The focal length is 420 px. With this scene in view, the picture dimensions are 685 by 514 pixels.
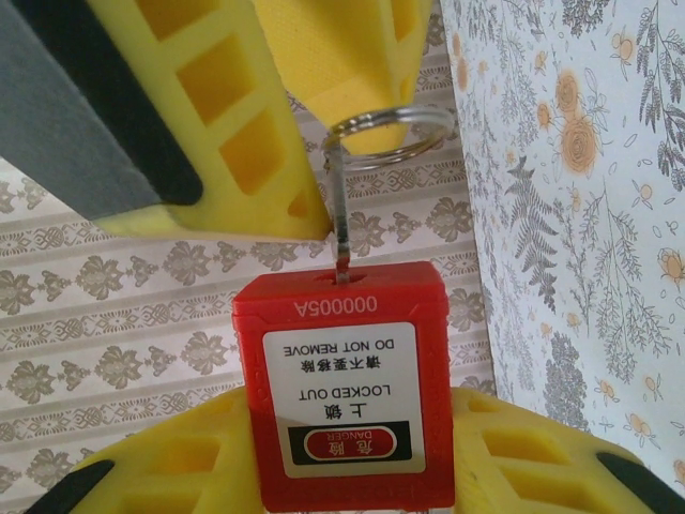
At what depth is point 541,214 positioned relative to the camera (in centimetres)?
39.9

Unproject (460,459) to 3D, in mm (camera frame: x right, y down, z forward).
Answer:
(19, 33, 69)

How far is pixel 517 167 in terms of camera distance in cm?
43.2

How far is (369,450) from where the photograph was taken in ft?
0.252

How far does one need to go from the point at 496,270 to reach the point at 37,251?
67.1cm

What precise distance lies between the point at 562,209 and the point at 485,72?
7.96 inches

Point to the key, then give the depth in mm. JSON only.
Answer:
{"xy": [339, 220], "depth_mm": 79}

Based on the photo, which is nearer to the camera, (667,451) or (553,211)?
(667,451)

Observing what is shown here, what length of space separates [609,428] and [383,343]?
366 millimetres

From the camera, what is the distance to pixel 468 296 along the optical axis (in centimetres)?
64.8

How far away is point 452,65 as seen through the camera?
573 millimetres

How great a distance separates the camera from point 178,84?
45 mm

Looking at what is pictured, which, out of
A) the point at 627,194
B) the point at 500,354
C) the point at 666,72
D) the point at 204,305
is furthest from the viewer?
the point at 204,305

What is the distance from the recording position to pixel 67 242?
63.0 cm

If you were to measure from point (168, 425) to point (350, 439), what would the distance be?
33 mm

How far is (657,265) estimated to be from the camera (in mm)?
261

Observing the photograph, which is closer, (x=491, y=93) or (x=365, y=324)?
(x=365, y=324)

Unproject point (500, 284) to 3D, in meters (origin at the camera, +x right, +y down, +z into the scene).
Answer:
(0.198, 0.034, 0.533)

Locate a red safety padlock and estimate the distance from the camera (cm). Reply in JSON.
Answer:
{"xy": [340, 387], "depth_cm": 7.4}
